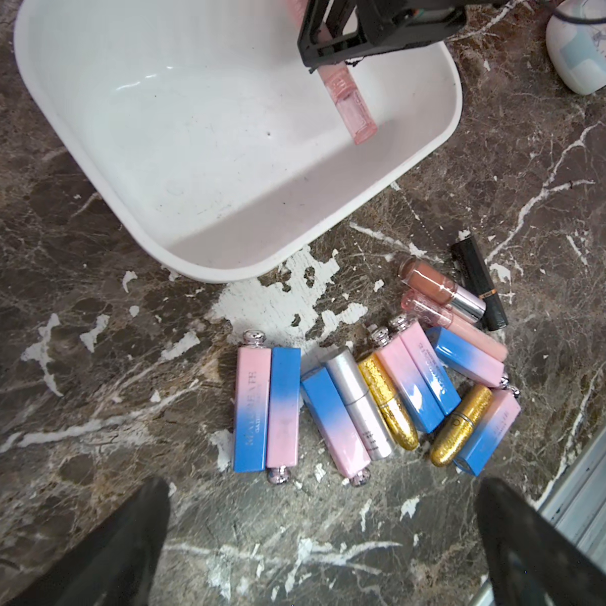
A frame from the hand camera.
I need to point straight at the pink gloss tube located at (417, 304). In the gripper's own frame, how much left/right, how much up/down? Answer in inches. 3.0 to the right / 1.4 down
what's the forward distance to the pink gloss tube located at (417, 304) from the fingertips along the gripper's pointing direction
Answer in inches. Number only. 7.1
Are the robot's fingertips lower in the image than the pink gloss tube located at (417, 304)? yes
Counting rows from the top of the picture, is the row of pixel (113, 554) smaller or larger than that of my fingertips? larger
